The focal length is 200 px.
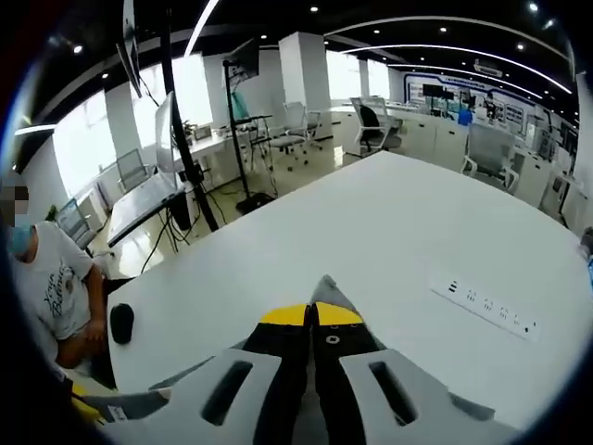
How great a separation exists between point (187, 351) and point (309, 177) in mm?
2415

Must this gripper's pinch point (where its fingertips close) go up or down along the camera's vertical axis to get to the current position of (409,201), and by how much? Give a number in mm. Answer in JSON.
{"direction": "up", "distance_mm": 97}

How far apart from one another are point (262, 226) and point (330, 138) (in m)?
4.14

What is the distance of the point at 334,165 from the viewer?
2791 millimetres

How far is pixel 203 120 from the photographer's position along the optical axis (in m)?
3.39

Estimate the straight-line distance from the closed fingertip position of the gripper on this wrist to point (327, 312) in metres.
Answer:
0.03

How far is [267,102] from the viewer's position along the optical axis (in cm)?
394.6

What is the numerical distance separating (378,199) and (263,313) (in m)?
0.40

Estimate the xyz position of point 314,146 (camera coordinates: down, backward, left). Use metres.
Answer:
(-1.418, -3.747, -0.163)

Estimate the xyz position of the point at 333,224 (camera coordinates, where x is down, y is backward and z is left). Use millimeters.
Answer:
(18, -439, -60)

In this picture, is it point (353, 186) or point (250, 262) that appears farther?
point (353, 186)

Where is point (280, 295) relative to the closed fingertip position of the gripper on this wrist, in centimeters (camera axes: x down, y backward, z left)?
(7.2, -17.1, 5.4)

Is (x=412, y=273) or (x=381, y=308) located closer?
(x=381, y=308)

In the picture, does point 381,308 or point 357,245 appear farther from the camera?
point 357,245

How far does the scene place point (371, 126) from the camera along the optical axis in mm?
2059

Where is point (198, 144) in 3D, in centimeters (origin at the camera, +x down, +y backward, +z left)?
(-85.5, -194.0, 126.7)

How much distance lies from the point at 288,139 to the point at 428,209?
2.70 meters

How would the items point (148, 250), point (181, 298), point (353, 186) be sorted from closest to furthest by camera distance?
point (181, 298), point (353, 186), point (148, 250)

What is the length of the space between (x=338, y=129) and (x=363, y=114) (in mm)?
1824

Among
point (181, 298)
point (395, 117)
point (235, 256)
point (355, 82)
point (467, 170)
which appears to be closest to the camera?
point (181, 298)

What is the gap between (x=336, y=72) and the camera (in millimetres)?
4160

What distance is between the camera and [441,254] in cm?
31.7

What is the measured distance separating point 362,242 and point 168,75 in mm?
622

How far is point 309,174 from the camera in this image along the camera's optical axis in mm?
2593

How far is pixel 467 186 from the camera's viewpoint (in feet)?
1.70

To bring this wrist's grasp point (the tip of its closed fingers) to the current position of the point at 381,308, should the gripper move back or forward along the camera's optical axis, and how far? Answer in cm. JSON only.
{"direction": "forward", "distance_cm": 12.8}

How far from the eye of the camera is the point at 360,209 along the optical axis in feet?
1.56
